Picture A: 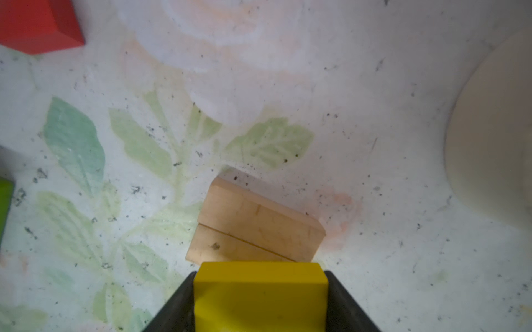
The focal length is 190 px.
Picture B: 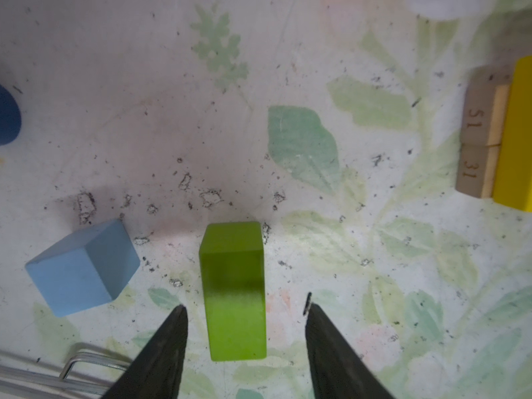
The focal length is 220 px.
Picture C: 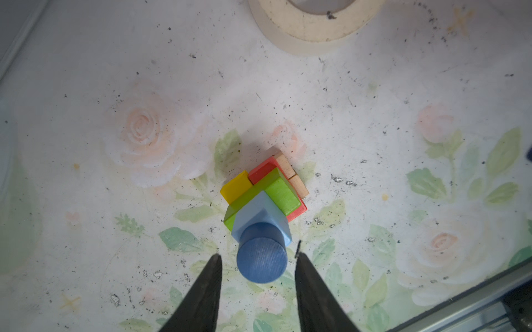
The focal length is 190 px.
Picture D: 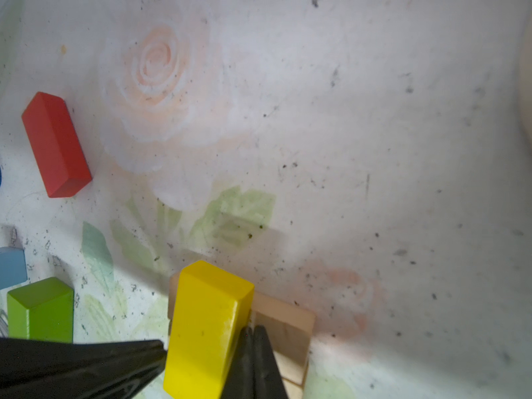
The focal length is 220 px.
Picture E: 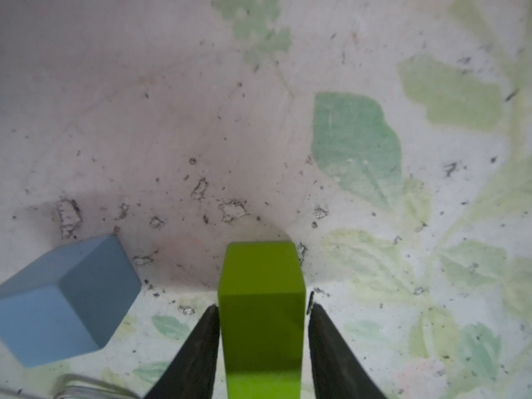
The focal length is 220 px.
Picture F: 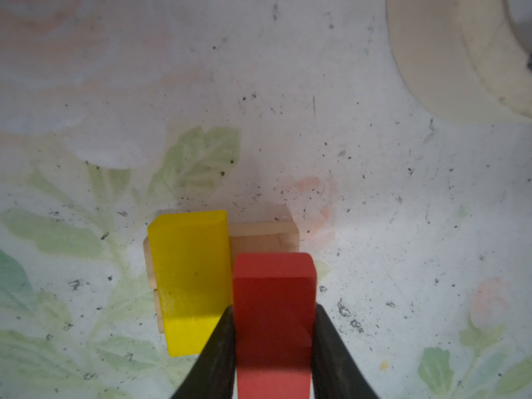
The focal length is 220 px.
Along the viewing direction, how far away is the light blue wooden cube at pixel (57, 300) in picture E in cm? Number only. 7.4
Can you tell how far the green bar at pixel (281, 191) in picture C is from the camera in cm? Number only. 15.0
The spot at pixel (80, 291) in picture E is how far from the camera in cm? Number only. 7.8
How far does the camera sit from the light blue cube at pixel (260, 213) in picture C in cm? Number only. 12.1
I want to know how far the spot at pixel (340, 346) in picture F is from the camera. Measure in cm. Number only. 7.1
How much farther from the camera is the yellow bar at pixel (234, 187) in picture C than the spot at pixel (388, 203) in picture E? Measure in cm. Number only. 8.4
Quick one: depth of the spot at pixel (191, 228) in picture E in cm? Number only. 9.8
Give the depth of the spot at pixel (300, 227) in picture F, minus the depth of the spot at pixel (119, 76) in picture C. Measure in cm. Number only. -5.9
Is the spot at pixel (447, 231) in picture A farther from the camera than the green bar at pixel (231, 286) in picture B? Yes
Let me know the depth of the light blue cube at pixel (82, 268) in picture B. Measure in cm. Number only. 9.5
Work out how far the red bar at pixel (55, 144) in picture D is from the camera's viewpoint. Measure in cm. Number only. 14.0
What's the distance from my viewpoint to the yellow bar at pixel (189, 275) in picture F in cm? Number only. 9.8
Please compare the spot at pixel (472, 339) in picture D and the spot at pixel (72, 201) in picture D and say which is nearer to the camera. spot at pixel (472, 339) in picture D
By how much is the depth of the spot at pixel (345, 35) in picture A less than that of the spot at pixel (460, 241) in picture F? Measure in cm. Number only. 3.8
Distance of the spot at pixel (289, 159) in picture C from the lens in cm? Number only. 20.5
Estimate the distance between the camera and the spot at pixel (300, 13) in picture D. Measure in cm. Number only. 9.8
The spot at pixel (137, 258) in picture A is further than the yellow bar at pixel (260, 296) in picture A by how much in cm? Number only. 4.7
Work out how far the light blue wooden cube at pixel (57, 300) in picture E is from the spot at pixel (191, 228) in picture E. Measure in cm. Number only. 4.7
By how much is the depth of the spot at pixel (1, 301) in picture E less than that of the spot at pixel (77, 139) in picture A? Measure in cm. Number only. 3.7
